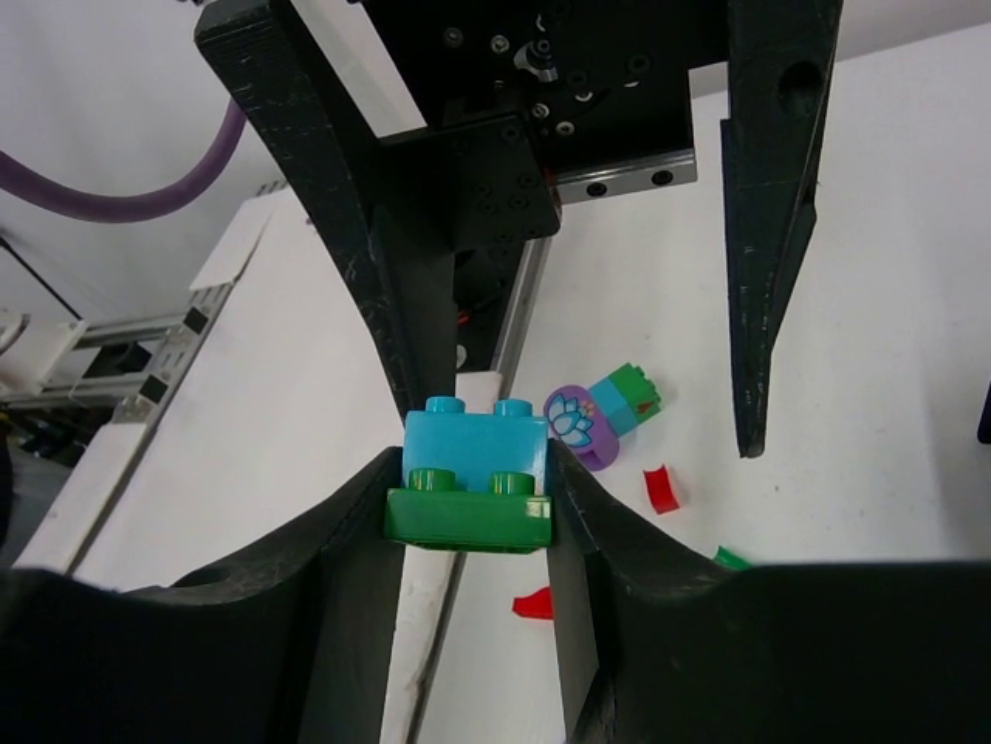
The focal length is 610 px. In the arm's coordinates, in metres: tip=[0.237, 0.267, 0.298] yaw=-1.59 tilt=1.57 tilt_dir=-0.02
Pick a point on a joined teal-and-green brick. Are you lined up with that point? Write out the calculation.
Joined teal-and-green brick: pixel (468, 473)
Going straight down, the gripper lands at: (477, 455)
Error right in the image ~ 0.004 m
Error up in the image ~ -0.012 m
Image right, in the arm's axes = (cos(yaw), sin(yaw)) = (cos(-1.59), sin(-1.59)) = (-0.019, -1.000)
Image up, in the arm's axes = (-sin(yaw), cos(yaw)) = (1.000, -0.019)
Move = error right * image right + error up * image up = 0.004 * (-0.019, -1.000) + (-0.012) * (1.000, -0.019) = (-0.012, -0.004) m
New position = tip + move = (0.237, 0.267) + (-0.012, -0.004) = (0.225, 0.263) m
Length of the move = sqrt((-0.012)**2 + (-0.004)**2) = 0.013 m
Lined up (within 0.02 m)? 0.013 < 0.02, so yes
